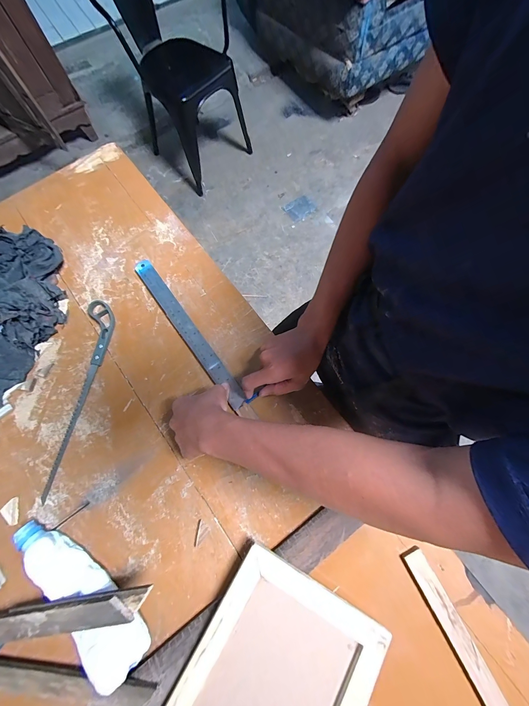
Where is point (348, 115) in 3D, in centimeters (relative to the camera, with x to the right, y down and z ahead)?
(50.9, -143.2, 168.6)

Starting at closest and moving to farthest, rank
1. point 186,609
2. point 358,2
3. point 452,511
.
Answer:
1. point 452,511
2. point 186,609
3. point 358,2

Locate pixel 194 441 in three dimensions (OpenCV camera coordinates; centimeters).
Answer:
(-8.6, 10.8, 34.0)

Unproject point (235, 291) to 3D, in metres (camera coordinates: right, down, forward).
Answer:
(-0.055, -0.116, 0.522)

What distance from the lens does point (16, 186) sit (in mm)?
1571

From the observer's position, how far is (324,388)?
1.973 ft

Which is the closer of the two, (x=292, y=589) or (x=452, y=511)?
(x=452, y=511)

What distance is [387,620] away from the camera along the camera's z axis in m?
0.387

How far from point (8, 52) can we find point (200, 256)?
151.1 centimetres

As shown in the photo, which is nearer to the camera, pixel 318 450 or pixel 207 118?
pixel 318 450

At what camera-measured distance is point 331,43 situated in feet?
4.379

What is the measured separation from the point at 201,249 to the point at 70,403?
0.357m

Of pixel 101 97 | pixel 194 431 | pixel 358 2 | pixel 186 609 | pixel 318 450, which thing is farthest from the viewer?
pixel 101 97

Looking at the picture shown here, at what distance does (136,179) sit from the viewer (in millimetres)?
584

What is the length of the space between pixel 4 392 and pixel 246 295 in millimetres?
1053

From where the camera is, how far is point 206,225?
4.870ft

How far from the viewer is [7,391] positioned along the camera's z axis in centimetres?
45.6

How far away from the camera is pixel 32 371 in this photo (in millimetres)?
469

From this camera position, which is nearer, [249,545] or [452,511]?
[452,511]

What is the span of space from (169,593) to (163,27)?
287.0 cm

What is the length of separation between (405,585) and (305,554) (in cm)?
15.5

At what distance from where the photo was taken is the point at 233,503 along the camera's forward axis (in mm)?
424

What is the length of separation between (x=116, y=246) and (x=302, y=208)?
4.059ft
